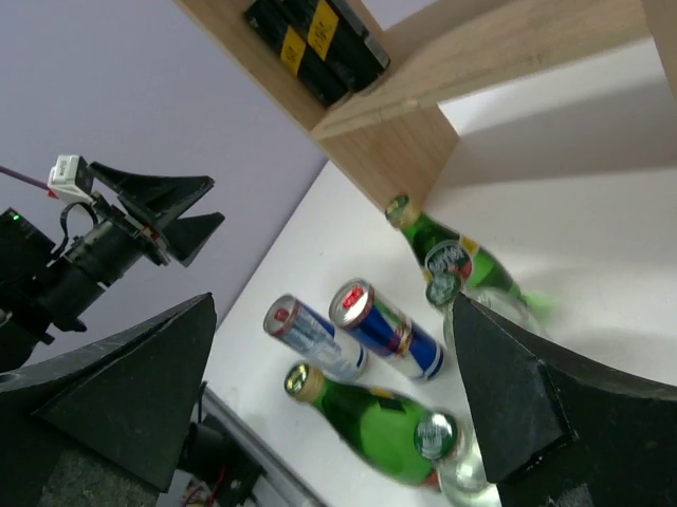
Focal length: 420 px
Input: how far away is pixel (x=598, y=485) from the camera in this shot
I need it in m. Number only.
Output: 0.066
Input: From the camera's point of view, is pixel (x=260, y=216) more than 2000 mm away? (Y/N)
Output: N
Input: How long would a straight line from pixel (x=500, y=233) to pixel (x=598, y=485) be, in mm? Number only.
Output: 462
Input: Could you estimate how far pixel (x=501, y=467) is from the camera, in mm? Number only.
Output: 100
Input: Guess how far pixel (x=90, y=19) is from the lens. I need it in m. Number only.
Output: 0.741
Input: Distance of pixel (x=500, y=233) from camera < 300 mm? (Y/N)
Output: N
